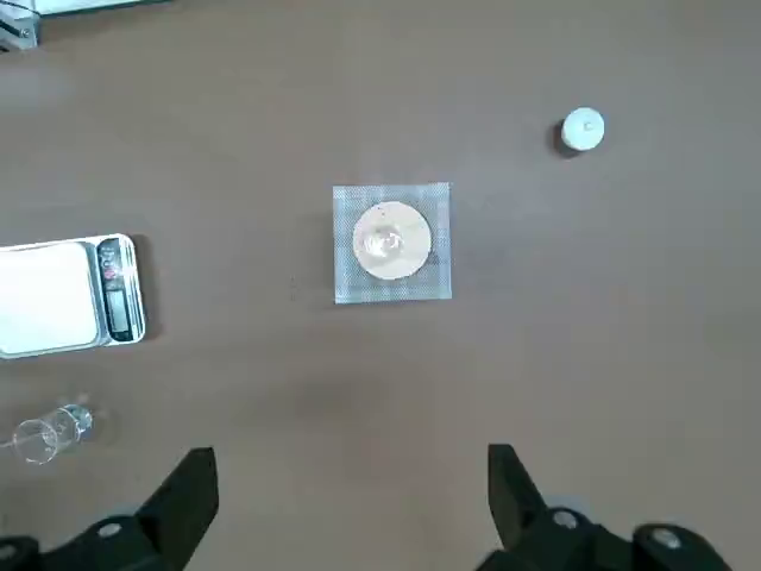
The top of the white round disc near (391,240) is 131 millimetres above the table.
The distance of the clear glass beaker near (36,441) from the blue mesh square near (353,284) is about 538 millimetres.
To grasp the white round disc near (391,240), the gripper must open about 83 millimetres.
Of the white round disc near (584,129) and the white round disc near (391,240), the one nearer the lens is the white round disc near (391,240).
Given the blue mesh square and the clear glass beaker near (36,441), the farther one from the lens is the clear glass beaker.
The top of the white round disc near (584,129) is 35 millimetres above the table.
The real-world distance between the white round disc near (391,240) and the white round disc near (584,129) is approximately 293 millimetres.
